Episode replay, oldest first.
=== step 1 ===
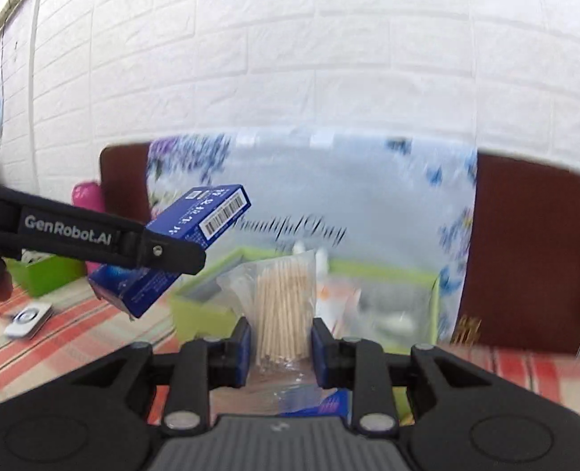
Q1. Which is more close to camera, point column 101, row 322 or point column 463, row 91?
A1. point column 463, row 91

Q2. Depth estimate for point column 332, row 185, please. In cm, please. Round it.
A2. 40 centimeters

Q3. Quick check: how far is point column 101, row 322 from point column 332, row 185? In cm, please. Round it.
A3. 39 centimeters

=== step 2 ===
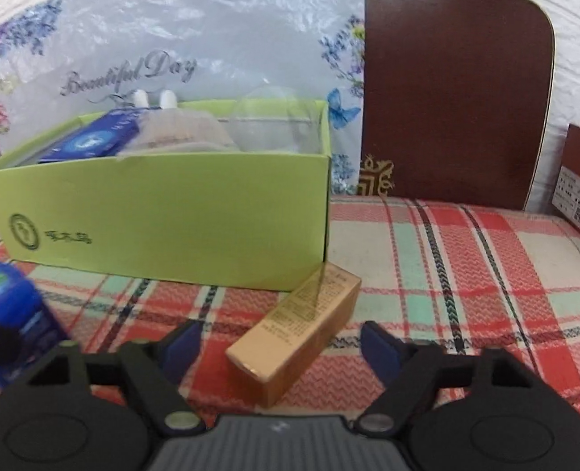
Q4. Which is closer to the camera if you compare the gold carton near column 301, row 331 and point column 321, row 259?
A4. the gold carton near column 301, row 331

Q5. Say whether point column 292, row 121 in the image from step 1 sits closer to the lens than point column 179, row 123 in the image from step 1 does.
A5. yes

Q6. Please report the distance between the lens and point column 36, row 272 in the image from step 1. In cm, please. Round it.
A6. 48 centimeters

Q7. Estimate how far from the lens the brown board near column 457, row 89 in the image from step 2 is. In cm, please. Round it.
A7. 27 centimeters

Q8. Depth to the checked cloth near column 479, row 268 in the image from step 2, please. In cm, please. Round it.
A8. 22 centimeters

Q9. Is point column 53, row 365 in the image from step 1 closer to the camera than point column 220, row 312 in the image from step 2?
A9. no

